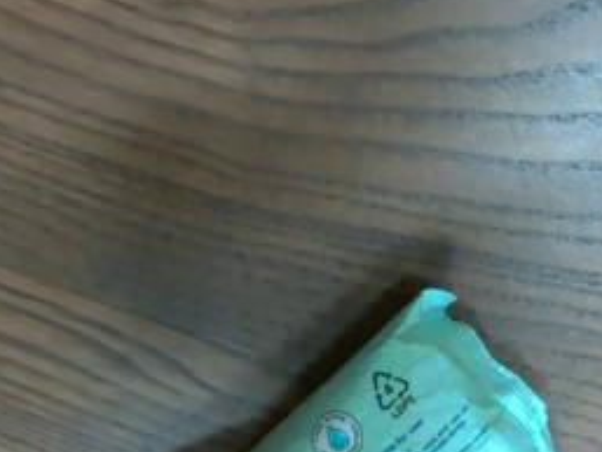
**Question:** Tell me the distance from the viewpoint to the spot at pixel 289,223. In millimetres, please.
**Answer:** 208

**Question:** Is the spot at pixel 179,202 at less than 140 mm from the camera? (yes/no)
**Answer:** No.

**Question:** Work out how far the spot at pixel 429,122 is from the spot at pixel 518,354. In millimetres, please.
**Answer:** 68

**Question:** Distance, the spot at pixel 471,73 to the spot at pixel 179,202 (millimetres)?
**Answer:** 85

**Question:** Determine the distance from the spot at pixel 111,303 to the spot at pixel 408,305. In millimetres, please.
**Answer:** 85

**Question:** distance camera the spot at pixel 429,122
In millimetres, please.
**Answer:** 199

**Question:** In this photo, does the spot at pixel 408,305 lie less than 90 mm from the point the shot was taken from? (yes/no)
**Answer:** No.

